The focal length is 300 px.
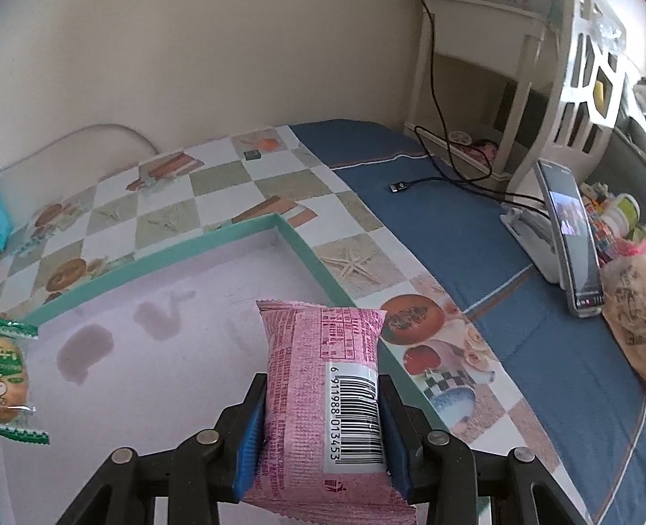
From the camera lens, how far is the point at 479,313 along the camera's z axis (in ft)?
0.667

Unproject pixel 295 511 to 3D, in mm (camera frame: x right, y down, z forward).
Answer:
(-9, 82, 72)

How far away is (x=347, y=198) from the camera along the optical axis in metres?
0.293

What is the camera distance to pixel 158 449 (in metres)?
0.119

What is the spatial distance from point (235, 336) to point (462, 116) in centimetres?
66.9

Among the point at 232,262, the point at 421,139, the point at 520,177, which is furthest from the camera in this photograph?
the point at 421,139

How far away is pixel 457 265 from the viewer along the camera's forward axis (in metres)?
0.239

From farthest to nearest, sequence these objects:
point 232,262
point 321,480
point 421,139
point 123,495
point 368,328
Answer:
point 421,139 > point 232,262 > point 368,328 > point 321,480 > point 123,495

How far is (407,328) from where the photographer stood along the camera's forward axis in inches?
7.53

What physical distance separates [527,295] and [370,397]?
213mm

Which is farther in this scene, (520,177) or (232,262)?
(520,177)

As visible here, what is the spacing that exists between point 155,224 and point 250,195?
100mm

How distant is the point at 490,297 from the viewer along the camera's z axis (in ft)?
0.711

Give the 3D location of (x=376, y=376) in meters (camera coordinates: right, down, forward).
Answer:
(0.020, 0.042, 0.103)

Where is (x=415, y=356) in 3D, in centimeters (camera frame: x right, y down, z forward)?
(5.9, 5.9, 17.6)

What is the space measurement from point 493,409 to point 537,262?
182 millimetres

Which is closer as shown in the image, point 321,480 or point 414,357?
point 321,480

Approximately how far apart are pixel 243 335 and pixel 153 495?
12.5cm

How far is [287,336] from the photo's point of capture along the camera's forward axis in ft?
0.369

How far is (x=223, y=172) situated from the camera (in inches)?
12.79

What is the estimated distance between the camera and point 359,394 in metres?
0.094

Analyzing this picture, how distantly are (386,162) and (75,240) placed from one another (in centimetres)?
38.4
